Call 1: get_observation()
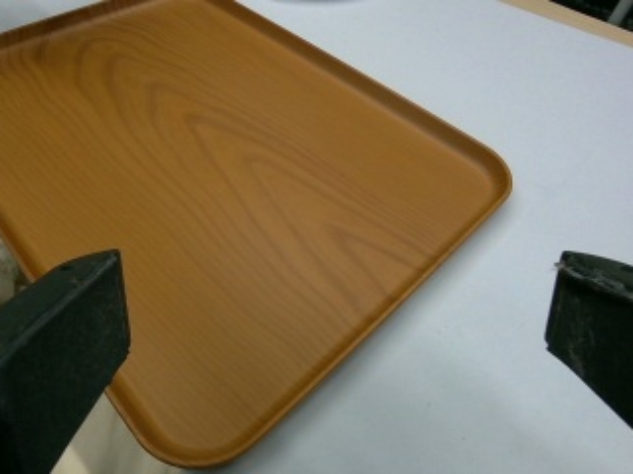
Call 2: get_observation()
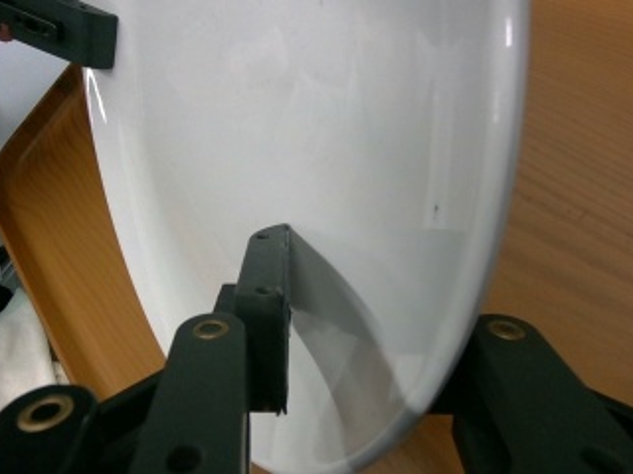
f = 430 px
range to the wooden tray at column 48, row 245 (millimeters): 235
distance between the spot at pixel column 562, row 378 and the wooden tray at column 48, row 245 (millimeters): 255
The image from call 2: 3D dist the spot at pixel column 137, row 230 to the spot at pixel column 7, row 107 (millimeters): 222
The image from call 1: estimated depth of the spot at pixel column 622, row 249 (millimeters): 266
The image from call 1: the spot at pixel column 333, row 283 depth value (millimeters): 234
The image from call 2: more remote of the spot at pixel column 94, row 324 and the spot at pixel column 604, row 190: spot at pixel column 94, row 324
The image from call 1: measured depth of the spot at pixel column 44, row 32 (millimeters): 360
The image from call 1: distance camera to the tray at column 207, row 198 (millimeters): 264
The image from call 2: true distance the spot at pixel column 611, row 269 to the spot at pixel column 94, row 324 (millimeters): 211
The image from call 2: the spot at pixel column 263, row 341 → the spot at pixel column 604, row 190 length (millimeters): 122
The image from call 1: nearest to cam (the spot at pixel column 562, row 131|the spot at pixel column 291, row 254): spot at pixel column 291, row 254
